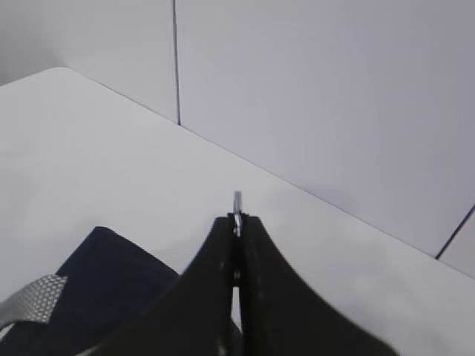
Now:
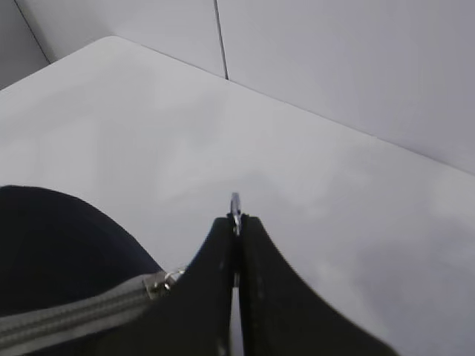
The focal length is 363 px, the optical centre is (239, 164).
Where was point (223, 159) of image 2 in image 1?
[172, 202]
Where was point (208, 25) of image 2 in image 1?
[166, 75]
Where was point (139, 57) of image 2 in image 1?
[91, 92]
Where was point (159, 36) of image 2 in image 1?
[115, 76]
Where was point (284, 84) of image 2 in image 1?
[234, 136]
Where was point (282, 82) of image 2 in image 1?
[232, 134]
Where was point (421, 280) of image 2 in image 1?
hidden
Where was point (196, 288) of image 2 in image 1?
on the gripper
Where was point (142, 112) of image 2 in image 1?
[91, 149]
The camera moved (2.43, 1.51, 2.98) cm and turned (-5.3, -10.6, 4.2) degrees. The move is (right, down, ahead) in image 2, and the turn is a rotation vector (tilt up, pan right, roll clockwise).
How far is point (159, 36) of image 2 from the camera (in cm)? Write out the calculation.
Same point in image 1: (115, 76)
Lens distortion: small
With the camera's turn undone = (115, 76) rotated by (5.3, 10.6, -4.2) degrees = (177, 51)
Shift in x = 177 - 159 = 18 px
Pixels from centre = 177 - 239 = -62 px
Depth = (focal length * move right - pixels from centre * move ahead) / shift = (363 * 2.43 - (-62) * 2.98) / 18 = (882.09 - (-184.76)) / 18 = 1066.85 / 18 = 59.3 cm
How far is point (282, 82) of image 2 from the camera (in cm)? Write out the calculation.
Same point in image 1: (232, 134)
Lens distortion: small
With the camera's turn undone = (232, 134) rotated by (5.3, 10.6, -4.2) degrees = (297, 97)
Shift in x = 297 - 282 = 15 px
Pixels from centre = 297 - 239 = 58 px
Depth = (focal length * move right - pixels from centre * move ahead) / shift = (363 * 2.43 - 58 * 2.98) / 15 = (882.09 - 172.84) / 15 = 709.25 / 15 = 47.3 cm
